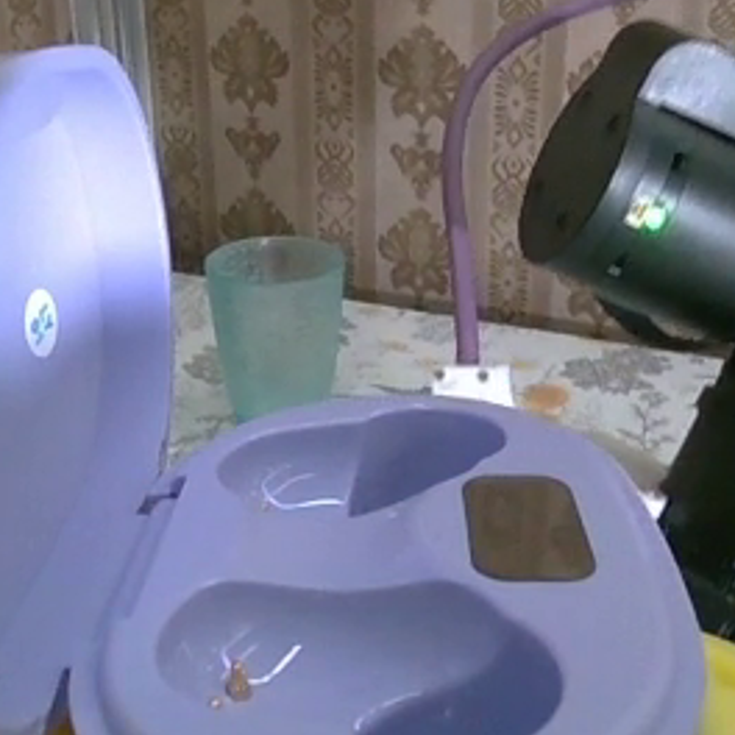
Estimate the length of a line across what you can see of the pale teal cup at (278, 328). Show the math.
Actual size: about 6.9 cm
Endpoints: (215, 328), (341, 328)
Size in the image = 341 - 215 = 126 px
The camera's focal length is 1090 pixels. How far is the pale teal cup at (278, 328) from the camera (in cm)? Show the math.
Depth = focal length * actual size / size in the image = 1090 * 6.9 / 126 = 59.7 cm
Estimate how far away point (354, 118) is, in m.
0.816
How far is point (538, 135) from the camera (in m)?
0.765
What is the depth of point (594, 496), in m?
0.081
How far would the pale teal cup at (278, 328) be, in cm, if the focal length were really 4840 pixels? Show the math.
Depth = focal length * actual size / size in the image = 4840 * 6.9 / 126 = 265.0 cm
